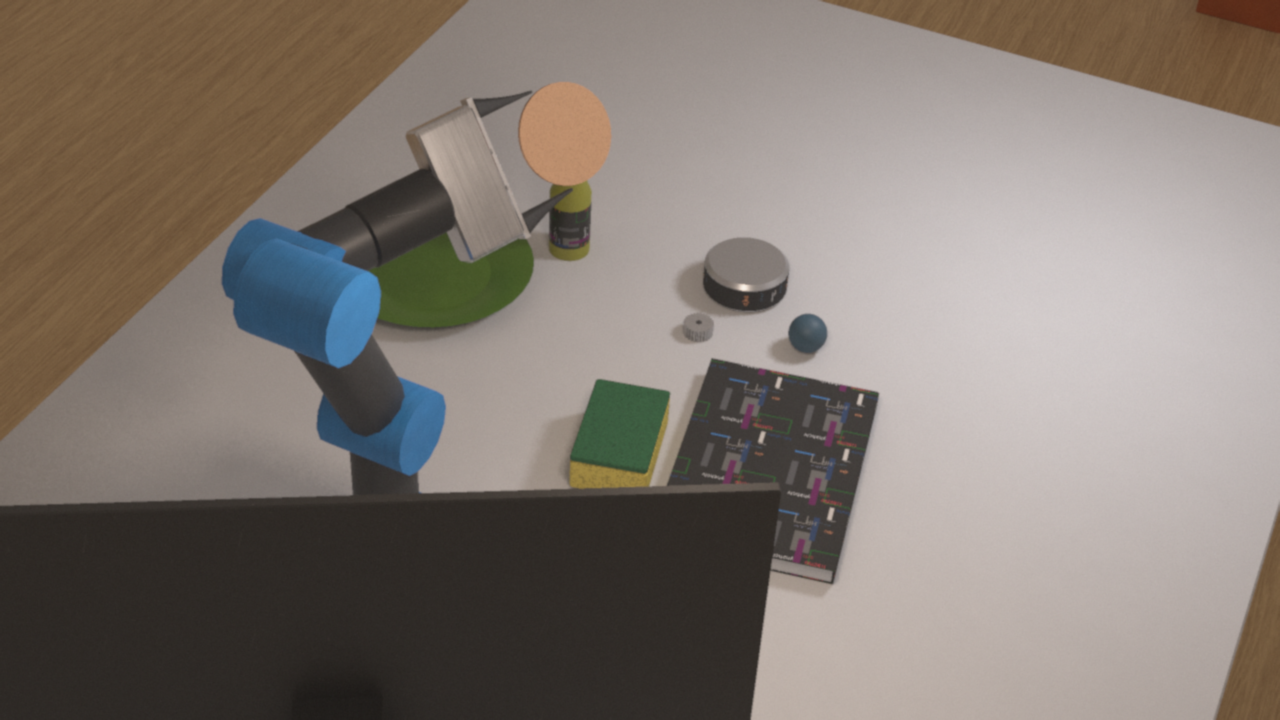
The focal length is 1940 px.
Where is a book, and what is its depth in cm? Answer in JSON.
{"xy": [785, 448], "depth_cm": 176.0}
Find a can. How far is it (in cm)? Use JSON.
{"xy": [746, 274], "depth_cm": 191.9}
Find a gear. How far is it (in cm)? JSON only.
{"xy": [698, 327], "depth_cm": 188.8}
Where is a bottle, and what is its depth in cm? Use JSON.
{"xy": [570, 222], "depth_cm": 194.5}
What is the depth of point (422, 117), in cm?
216.0
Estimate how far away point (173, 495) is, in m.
1.703
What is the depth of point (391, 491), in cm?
158.4
